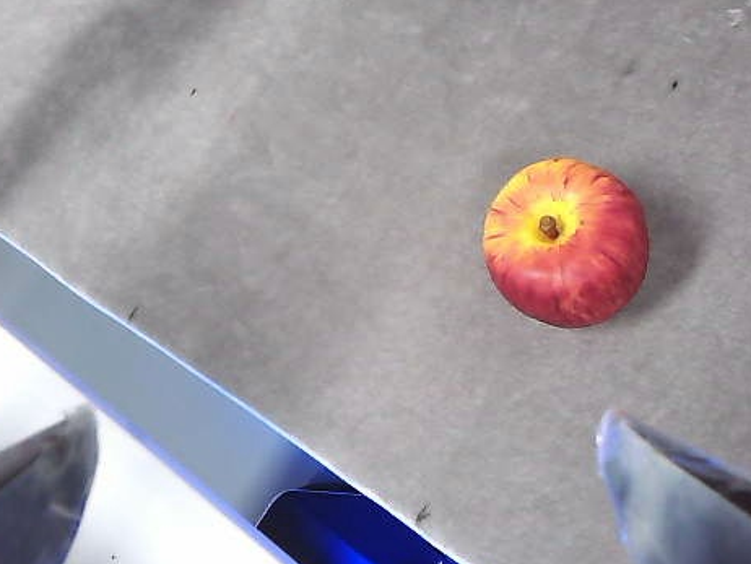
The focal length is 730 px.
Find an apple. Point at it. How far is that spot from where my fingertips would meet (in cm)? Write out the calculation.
Where the fingertips would meet: pixel (353, 431), depth ≈ 13.4 cm
Apple: pixel (563, 234), depth ≈ 30.7 cm
Forward = object depth - fingertip depth = 30.7 - 13.4 = 17.3 cm
Right of the fingertips ≈ 8.8 cm
Down from the fingertips ≈ -4.9 cm
Straight-line distance = sqrt(forward^2 + right^2 + down^2) = sqrt(17.3^2 + 8.8^2 + (-4.9)^2) = 20.0 cm
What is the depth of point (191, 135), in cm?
48.6
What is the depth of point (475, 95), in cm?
41.5
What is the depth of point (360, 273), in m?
0.404
